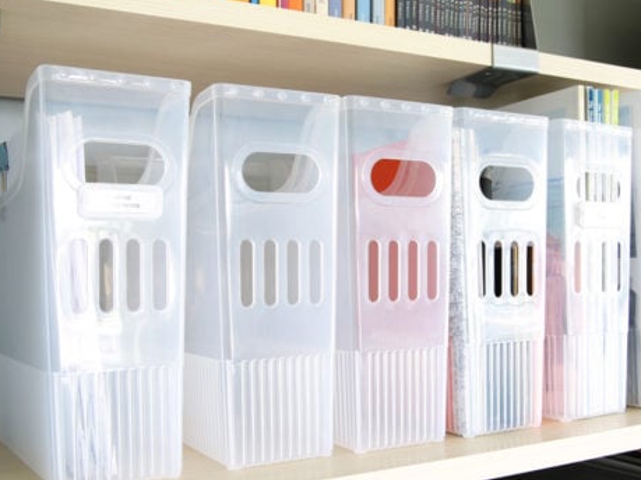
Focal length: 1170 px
how far is the oval handle cutout at [120, 163] from the surface at [270, 445] in real life
(A) 48.1 cm
(B) 23.9 cm
-> (B) 23.9 cm
What's the camera's distance to the oval handle cutout at [120, 163]?
(A) 41.6 cm
(B) 87.9 cm
-> (B) 87.9 cm
The surface at [495, 324] — depth?
(A) 97.2 cm
(B) 147.3 cm
-> (A) 97.2 cm
Roughly how far is the surface at [495, 324] from the surface at [448, 207] in the actual scene?
(A) 22.3 cm
(B) 45.6 cm
(C) 10.9 cm
-> (C) 10.9 cm
